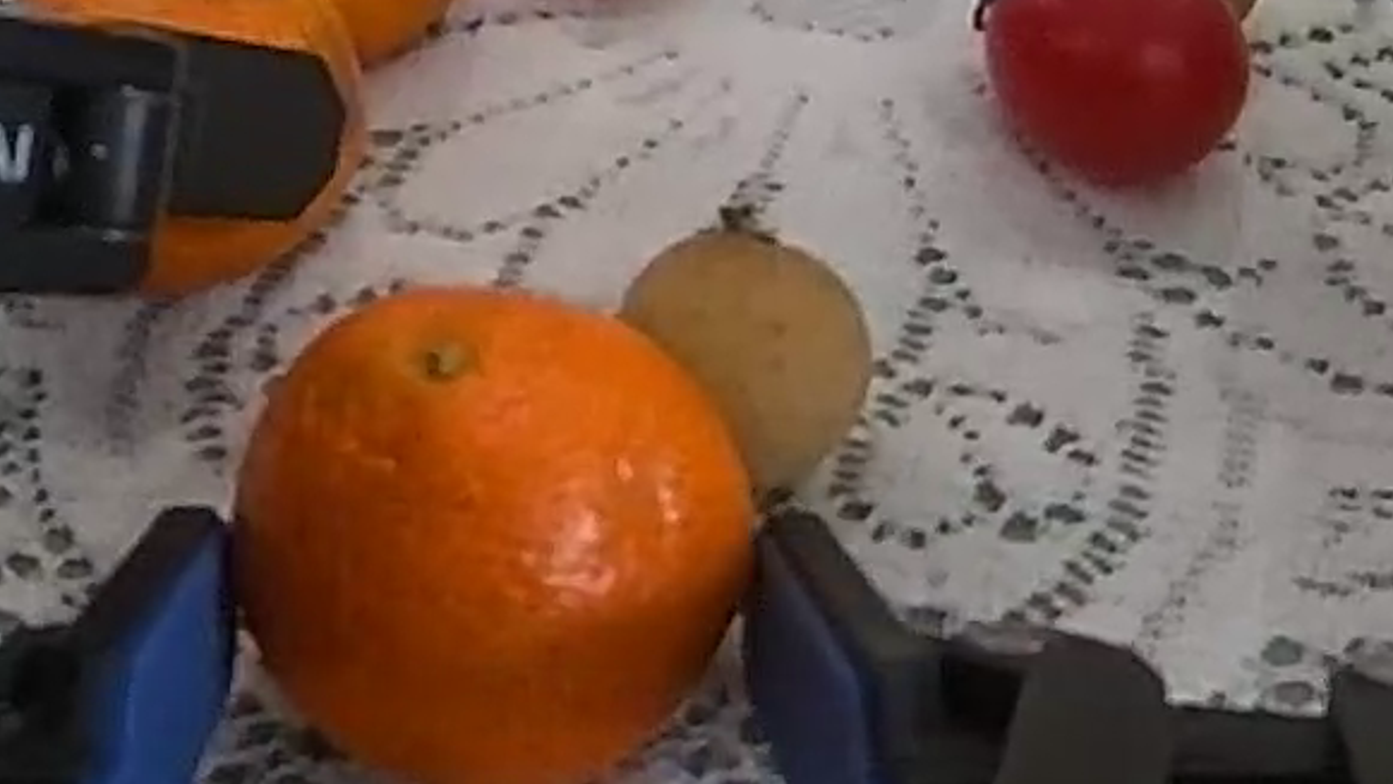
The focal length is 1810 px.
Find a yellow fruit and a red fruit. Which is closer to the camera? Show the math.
Yellow fruit: at (751, 312), depth: about 17.7 cm
Red fruit: at (1111, 53), depth: about 20.9 cm
Compare the depths: 17.7 < 20.9
Answer: yellow fruit
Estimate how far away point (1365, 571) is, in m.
0.166
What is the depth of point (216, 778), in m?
0.163
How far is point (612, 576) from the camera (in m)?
0.128
